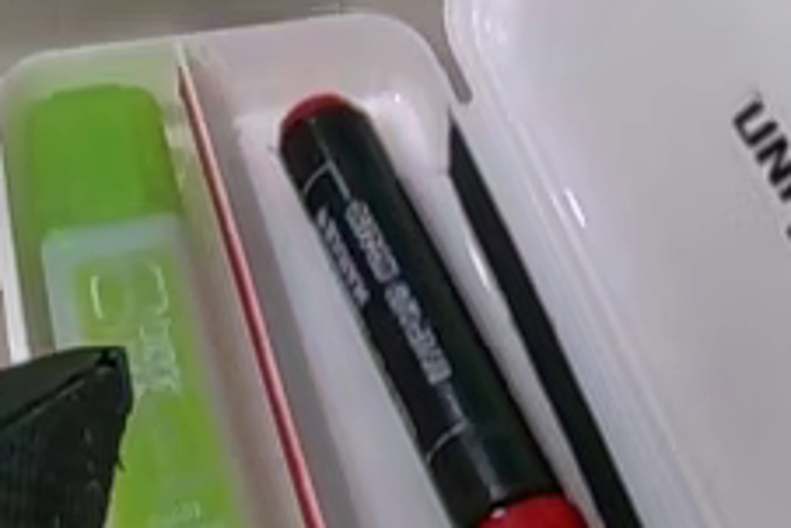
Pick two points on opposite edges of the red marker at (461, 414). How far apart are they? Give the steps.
Actual span ≈ 1.6 cm
Endpoints: (415, 437), (510, 392)
Span in pixels = √((510 − 415)² + (437 − 392)²) = 105 px
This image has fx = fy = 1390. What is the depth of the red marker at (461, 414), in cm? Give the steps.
Distance from the camera = focal length × actual span ÷ span in pixels = 1390 × 1.6 ÷ 105 = 21.2 cm
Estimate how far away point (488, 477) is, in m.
0.210
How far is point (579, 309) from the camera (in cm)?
23.0
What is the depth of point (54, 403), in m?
0.088
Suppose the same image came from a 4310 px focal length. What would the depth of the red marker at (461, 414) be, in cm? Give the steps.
Distance from the camera = focal length × actual span ÷ span in pixels = 4310 × 1.6 ÷ 105 = 65.7 cm
